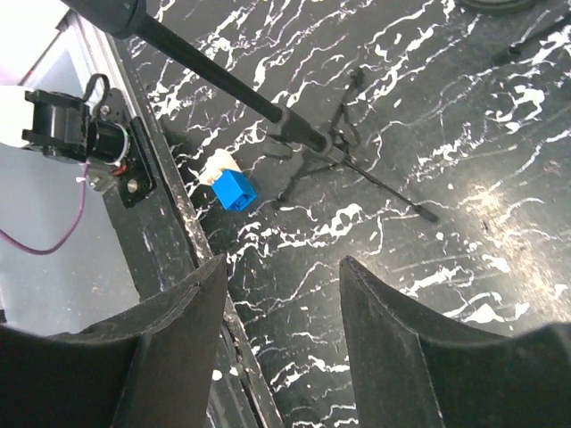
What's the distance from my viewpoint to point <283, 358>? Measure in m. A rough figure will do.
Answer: Approx. 0.41 metres.
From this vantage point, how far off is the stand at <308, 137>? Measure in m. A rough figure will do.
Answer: Approx. 0.32 metres.
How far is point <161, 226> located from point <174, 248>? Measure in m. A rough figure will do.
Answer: Approx. 0.04 metres.
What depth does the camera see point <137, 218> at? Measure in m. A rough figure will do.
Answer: Approx. 0.54 metres.
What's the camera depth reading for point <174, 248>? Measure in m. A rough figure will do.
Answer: Approx. 0.50 metres.
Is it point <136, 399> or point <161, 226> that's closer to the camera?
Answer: Point <136, 399>.
